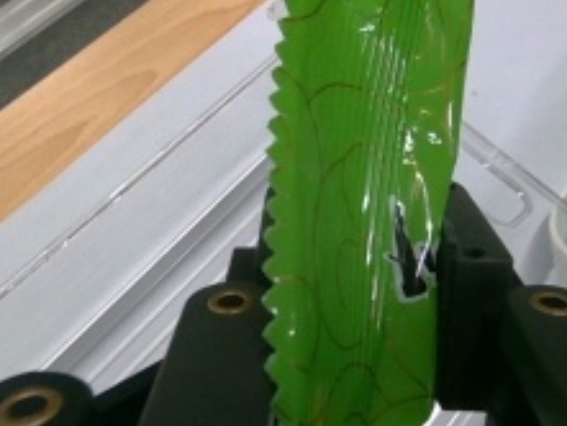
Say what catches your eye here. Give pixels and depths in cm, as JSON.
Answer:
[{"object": "green packet", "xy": [363, 183], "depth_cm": 7.8}]

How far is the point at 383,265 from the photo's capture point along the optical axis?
8.0cm

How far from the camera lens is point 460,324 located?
82mm

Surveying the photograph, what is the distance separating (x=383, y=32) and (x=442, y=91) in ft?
0.043

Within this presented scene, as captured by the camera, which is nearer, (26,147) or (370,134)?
(370,134)

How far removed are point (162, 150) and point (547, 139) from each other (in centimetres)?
21.6

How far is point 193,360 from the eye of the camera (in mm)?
67

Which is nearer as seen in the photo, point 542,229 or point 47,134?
point 542,229

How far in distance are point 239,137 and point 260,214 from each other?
0.046 m

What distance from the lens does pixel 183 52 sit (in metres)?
0.344

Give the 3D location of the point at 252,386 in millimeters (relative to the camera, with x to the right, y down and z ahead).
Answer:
(-3, 20, 63)

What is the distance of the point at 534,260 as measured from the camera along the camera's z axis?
283 millimetres

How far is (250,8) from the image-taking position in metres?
0.351

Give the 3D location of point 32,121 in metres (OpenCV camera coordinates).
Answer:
(-0.139, -0.050, 0.321)

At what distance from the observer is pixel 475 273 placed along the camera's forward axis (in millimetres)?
79

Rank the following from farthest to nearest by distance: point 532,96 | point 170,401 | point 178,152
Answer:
point 532,96 > point 178,152 > point 170,401

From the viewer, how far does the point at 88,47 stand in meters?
0.344

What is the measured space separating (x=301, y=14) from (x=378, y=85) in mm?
15
